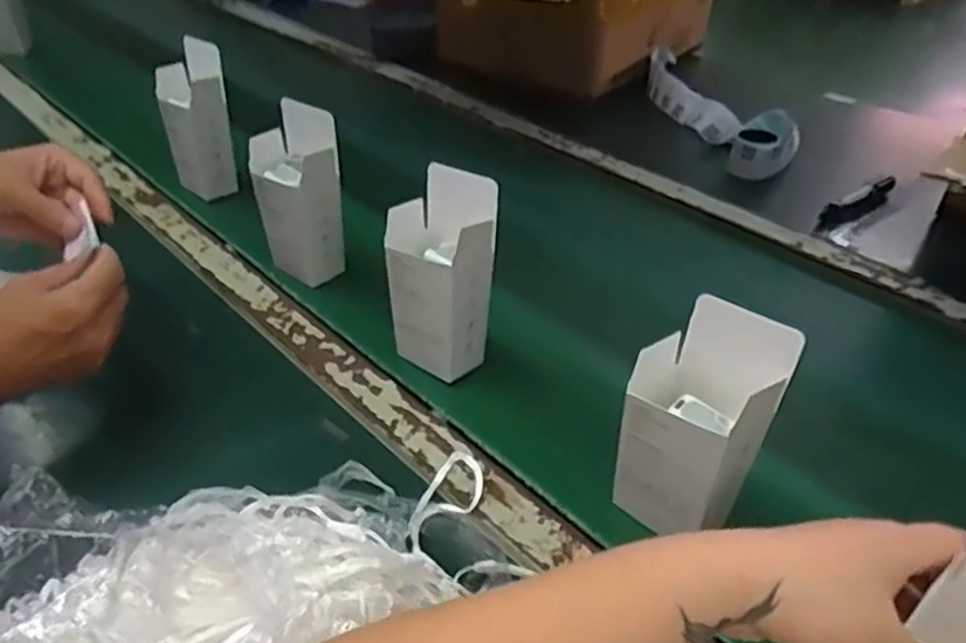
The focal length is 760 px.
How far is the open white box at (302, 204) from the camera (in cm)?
68.5
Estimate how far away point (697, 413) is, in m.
0.422
